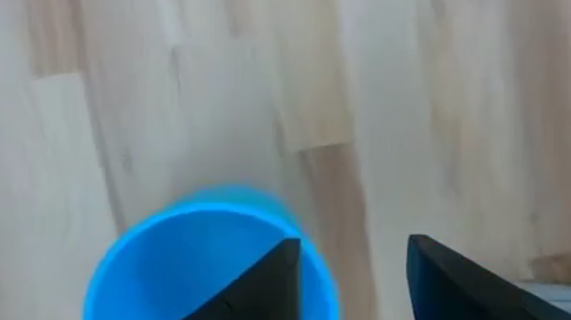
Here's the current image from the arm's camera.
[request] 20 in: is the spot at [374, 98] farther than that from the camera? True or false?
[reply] false
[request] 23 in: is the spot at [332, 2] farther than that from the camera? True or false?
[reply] false
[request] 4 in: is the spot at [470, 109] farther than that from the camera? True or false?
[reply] true
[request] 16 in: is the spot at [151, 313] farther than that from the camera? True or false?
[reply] false
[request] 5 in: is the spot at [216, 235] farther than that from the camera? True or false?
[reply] true
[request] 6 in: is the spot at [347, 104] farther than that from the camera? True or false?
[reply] true
